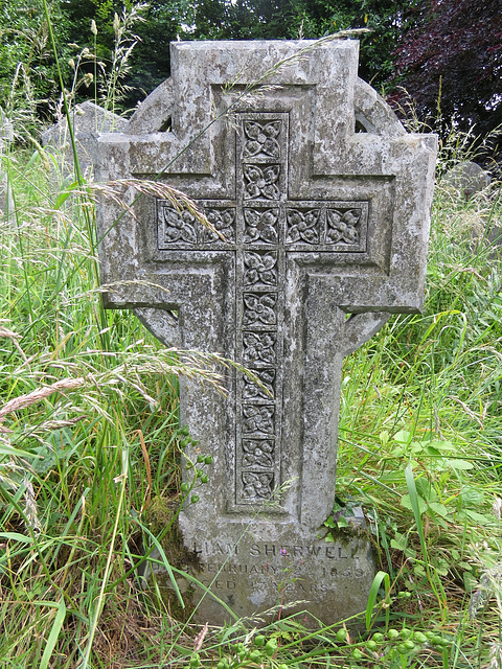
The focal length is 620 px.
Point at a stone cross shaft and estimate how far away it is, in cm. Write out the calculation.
Location: (268, 287)
Opposite edges: (268, 45), (272, 605)
Size in pixels = √((272 - 268)² + (605 - 45)²) = 560 px
Real size ≈ 100.3 cm
Depth = focal length · real size / size in pixels = 620 · 100.3 / 560 = 111.0 cm
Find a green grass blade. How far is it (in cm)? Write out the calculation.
Location: (373, 598)
Opposite edges: (368, 630), (382, 572)
Size in pixels = √((382 - 368)² + (630 - 572)²) = 60 px
Real size ≈ 10.0 cm
Depth = focal length · real size / size in pixels = 620 · 10.0 / 60 = 103.3 cm
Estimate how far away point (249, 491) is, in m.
1.195
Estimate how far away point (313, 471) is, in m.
1.176
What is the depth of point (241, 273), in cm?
111.5
